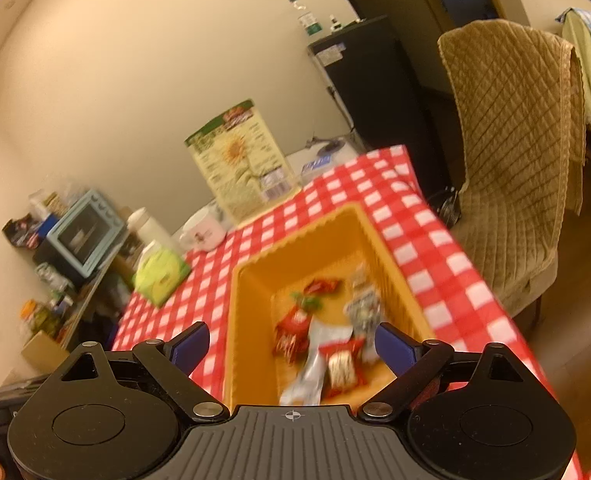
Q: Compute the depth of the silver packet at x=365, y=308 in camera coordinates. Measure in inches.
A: About 12.6 in from the camera.
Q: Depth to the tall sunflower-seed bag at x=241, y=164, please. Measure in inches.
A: Maybe 26.4 in.
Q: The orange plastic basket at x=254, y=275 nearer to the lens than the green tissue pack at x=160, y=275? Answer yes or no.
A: Yes.
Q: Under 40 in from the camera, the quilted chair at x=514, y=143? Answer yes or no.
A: Yes.
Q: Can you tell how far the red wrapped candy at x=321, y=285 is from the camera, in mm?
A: 392 mm or so.
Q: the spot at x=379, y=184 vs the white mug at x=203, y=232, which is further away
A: The white mug at x=203, y=232, it's more distant.
